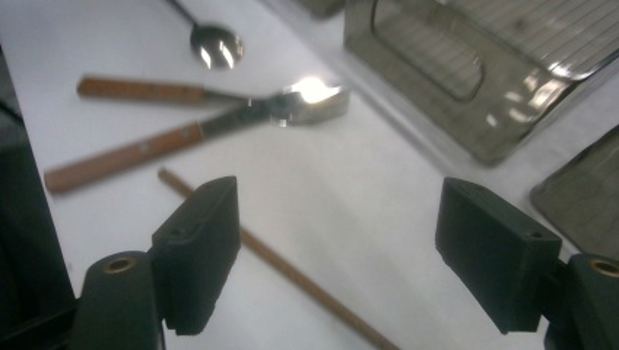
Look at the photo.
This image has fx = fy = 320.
Depth to the spoon at (215, 40), please.
Approximately 261 millimeters.

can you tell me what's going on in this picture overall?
a dark two-fingered gripper is open above a white surface, with nothing held between its fingers. there are a couple of wooden-handled metal utensils, a thin brown stick and a shiny spoon-like utensil on the left and in the middle. some metal trays or baskets sit on the right, and the picture is a bit blurry.

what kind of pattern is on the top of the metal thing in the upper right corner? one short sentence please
it has a row of thin parallel lines, like a wire rack.

Tell me if the spot at (256, 267) is farther away than the point at (137, 89).
No

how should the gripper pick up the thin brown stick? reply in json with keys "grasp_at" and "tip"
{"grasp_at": "around the middle of the stick", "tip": "close the fingers across its thin side and lift gently so it doesn't roll or tilt"}

